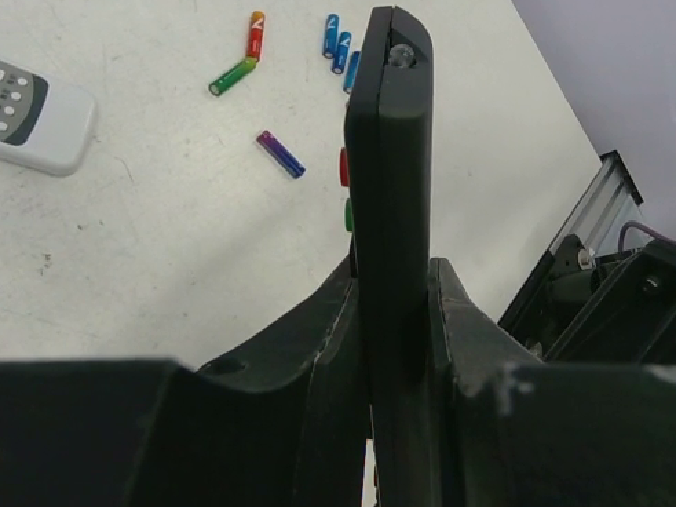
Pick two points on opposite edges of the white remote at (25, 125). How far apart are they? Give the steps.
Actual size ≈ 5.2 cm
Edges: (15, 163), (40, 76)
Apparent size = √((40 − 15)² + (163 − 76)²) = 91 px
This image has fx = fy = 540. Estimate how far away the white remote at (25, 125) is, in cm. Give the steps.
Distance = focal length × actual size / apparent size = 540 × 5.2 / 91 = 30.9 cm
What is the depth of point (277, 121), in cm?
42.2
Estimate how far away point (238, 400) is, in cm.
4.3
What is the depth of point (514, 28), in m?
0.710
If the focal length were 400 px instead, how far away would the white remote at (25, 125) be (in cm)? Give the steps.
Distance = focal length × actual size / apparent size = 400 × 5.2 / 91 = 22.9 cm
